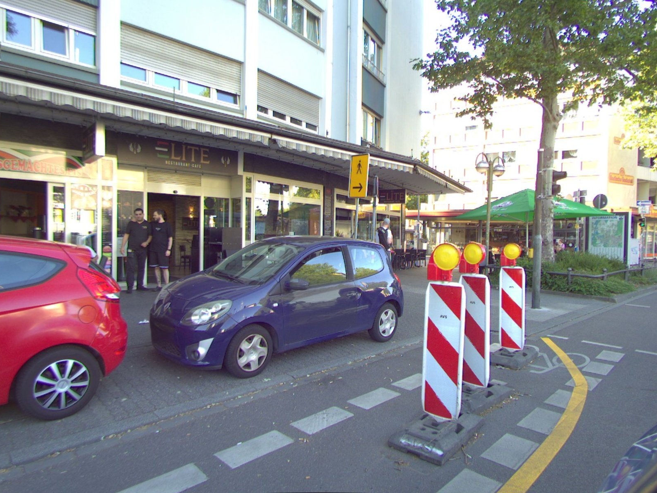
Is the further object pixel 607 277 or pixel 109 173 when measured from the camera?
pixel 607 277

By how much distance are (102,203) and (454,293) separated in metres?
8.55

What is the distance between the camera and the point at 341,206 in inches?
623

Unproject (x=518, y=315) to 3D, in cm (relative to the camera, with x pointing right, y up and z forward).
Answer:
(364, -128, 793)

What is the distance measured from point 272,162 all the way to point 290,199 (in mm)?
1238

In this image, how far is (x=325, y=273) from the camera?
19.2ft

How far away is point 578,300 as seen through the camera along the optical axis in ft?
32.4

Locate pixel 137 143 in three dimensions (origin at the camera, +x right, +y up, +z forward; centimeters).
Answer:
(-428, 221, 898)

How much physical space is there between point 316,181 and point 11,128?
26.5 feet

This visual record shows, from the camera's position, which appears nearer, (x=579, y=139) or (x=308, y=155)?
(x=308, y=155)

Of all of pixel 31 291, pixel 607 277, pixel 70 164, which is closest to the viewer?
pixel 31 291

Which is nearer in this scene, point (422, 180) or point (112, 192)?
point (112, 192)

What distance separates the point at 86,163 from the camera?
835 cm

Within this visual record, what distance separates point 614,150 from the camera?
1165 inches

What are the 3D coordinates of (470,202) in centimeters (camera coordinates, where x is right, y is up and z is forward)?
(1165, 349, 3379)

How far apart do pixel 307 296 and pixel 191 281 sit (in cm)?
140

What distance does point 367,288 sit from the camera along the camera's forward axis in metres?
5.60

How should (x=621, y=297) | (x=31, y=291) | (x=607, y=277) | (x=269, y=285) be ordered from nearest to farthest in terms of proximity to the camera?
1. (x=31, y=291)
2. (x=269, y=285)
3. (x=621, y=297)
4. (x=607, y=277)

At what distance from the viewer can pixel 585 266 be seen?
12026 mm

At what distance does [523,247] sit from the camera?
16.1 metres

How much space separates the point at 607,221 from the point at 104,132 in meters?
17.0

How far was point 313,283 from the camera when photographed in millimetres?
5757

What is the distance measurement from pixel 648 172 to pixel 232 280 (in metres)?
38.4
